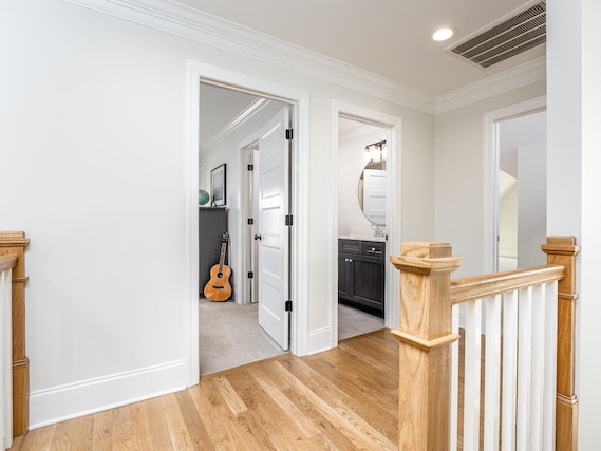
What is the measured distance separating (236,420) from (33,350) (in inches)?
45.0

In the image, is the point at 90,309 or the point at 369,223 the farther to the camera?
the point at 369,223

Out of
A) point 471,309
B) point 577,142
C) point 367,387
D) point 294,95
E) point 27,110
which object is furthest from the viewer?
point 294,95

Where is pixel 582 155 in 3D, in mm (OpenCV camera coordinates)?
(1218, -301, 1299)

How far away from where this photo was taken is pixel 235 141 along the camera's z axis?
4347 millimetres

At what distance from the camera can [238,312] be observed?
3812 mm

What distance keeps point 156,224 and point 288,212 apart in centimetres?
104

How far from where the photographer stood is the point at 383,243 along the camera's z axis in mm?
3415

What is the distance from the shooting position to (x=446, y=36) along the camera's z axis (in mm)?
2251

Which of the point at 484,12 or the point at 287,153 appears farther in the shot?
the point at 287,153

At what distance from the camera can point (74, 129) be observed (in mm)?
1823

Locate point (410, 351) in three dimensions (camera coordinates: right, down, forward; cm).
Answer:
(29, 33, 81)

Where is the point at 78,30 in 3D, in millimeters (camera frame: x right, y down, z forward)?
(-1237, -1095, 1831)

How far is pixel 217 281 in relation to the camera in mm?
4399

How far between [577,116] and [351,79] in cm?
185

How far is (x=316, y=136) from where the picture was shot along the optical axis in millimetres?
2617

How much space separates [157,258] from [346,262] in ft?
8.08

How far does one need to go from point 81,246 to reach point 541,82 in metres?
3.62

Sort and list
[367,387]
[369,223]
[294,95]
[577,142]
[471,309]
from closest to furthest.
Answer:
[471,309], [577,142], [367,387], [294,95], [369,223]

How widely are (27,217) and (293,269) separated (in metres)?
1.68

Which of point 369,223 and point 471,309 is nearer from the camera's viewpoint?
point 471,309

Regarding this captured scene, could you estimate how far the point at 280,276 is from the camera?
9.11 feet

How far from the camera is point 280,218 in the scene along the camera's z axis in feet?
9.18
